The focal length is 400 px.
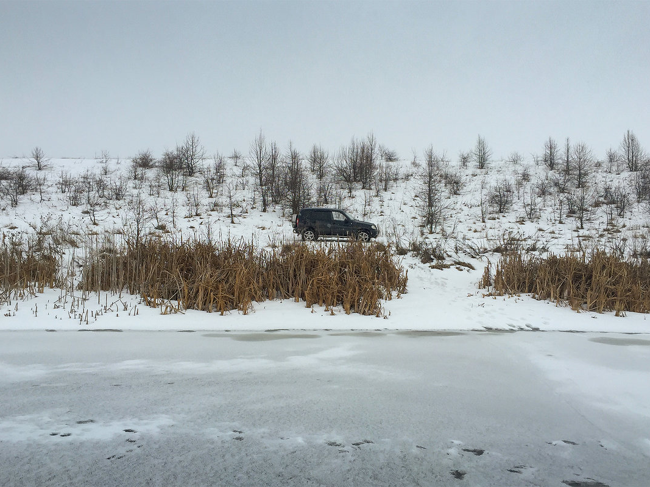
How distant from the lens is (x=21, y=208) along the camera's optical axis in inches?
771

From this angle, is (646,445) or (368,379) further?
(368,379)

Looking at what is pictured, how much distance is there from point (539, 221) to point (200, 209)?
57.2 ft

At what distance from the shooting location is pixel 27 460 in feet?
6.72

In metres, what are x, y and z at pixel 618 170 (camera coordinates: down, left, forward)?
(-5.20, -20.93, 27.81)

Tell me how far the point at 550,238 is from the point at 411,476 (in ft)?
55.4

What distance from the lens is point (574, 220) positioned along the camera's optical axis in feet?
64.1

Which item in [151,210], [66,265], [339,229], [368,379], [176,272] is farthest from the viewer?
[151,210]

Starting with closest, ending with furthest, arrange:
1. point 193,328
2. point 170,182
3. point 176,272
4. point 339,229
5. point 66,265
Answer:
point 193,328, point 176,272, point 66,265, point 339,229, point 170,182

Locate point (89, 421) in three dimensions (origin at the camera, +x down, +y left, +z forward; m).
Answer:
(1.10, 1.45, 2.50)

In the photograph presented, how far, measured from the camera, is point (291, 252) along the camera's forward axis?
24.8 feet

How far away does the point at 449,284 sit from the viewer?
28.4 feet

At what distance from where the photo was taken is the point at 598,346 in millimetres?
4625

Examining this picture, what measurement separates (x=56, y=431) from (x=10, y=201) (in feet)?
76.6

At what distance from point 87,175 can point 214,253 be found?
22.8m

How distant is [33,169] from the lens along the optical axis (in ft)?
89.9

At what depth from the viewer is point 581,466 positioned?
206 cm

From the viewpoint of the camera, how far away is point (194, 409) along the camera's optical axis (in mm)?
2703

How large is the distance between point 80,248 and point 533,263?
38.6 feet

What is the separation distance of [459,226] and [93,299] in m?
16.1

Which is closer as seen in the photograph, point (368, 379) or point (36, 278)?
point (368, 379)

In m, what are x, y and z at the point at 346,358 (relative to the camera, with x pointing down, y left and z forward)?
(1.16, -0.22, 4.02)

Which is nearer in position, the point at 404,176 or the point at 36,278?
the point at 36,278
